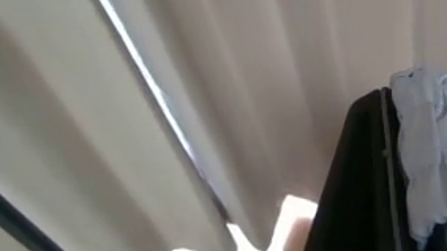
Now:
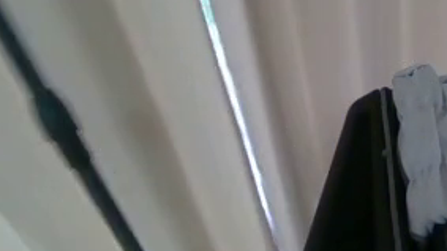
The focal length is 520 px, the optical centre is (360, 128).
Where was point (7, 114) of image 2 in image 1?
out of view
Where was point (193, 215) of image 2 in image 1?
[91, 159]
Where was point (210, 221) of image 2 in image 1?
[115, 163]
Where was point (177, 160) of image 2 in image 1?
[49, 90]
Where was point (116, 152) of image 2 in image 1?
out of view
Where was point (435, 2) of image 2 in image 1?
out of view
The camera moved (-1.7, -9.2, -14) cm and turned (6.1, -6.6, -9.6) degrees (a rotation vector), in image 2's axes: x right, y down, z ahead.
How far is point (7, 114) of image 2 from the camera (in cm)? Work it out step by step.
Same point in image 1: out of view, so can't triangulate
Depth by eye ≈ 72.3 cm
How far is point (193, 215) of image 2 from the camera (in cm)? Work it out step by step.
Same point in image 1: (91, 159)
Lens distortion: small
Corrected for the turn = (91, 159) rotated by (-6.1, 6.6, 9.6) degrees = (155, 173)
Parallax in y = 173 - 215 = -42 px
Pixels from centre = 173 - 128 = 45 px
Depth = (focal length · move down - pixels from centre · move ahead) / parallax = (520 · (-9.2) - 45 · (-14)) / (-42) = (-4784 - (-630)) / (-42) = -4154 / (-42) = 98.9 cm
